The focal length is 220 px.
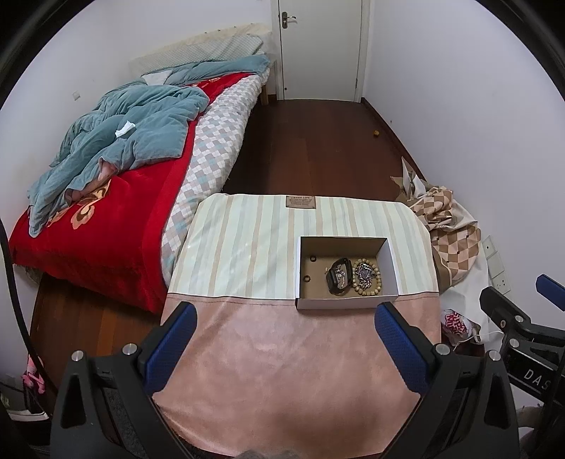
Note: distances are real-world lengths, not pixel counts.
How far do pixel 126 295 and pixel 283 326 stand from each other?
0.542 m

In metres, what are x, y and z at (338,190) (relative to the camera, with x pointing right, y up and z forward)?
(0.314, 0.284, 1.207)

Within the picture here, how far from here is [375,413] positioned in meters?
0.267

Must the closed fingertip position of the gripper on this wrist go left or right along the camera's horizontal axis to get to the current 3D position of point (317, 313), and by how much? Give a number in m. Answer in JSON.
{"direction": "right", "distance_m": 0.063}

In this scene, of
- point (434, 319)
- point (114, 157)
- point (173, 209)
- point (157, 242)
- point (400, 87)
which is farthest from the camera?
point (400, 87)

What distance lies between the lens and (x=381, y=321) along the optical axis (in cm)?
10.3

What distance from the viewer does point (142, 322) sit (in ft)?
2.558

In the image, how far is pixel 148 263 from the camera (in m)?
0.437

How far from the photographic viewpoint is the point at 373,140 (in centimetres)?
152.5

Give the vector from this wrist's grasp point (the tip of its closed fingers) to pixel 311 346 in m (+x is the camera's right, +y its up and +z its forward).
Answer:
(0.049, -0.157, 0.220)

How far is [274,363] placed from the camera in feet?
1.102

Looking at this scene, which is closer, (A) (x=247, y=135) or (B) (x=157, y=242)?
(B) (x=157, y=242)

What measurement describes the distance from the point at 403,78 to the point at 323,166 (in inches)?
38.23

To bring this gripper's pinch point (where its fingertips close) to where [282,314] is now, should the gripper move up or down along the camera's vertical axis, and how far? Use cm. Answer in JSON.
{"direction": "down", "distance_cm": 10.4}

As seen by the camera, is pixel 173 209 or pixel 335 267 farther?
pixel 173 209

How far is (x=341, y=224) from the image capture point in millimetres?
499

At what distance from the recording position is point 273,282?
42.3 cm

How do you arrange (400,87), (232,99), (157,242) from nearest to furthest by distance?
(157,242) → (232,99) → (400,87)

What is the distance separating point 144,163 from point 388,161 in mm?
1499

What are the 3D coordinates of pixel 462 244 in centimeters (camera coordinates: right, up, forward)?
(73.1, -1.8, 66.7)

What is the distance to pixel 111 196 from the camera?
52.3 cm

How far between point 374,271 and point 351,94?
2.323 m

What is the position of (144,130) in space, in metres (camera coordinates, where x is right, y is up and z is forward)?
(-0.508, 0.395, 0.589)

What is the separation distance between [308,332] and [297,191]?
95.3 centimetres

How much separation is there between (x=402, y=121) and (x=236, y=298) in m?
1.675

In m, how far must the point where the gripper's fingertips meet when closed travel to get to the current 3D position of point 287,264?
0.314

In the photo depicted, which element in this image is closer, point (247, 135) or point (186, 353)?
point (186, 353)
